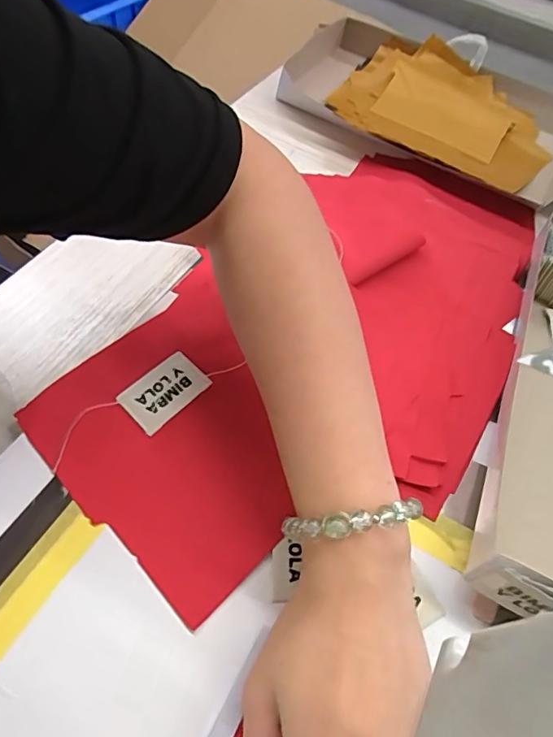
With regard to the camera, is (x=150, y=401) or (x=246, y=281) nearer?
(x=246, y=281)

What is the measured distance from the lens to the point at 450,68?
0.57m

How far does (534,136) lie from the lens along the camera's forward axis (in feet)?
1.92

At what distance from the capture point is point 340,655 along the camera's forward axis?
0.679ft

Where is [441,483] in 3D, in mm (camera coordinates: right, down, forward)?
(99, 68, 301)

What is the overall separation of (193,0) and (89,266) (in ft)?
2.16

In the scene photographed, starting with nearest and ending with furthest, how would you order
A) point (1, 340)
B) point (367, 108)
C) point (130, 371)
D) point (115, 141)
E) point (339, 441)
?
point (115, 141) < point (339, 441) < point (130, 371) < point (1, 340) < point (367, 108)

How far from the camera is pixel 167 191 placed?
0.750 ft

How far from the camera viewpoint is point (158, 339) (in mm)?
334

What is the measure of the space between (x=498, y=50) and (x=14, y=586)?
102.5cm

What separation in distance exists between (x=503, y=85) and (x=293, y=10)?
0.37m

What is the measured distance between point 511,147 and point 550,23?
0.55 metres

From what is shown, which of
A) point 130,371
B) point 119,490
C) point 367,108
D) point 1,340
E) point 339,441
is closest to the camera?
point 339,441

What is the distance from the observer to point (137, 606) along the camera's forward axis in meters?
0.26

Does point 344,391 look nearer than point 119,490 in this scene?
Yes

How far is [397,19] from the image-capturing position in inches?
34.07

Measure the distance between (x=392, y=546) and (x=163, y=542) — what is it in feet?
0.40

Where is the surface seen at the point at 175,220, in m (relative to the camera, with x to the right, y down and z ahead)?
(-0.051, -0.075, 0.246)

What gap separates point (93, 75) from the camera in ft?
0.61

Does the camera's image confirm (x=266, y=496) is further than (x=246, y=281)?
Yes

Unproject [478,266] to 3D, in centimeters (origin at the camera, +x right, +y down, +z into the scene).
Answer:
(17.2, -8.7, 41.6)

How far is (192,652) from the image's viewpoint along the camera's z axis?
0.816ft

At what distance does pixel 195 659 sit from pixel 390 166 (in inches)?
18.46
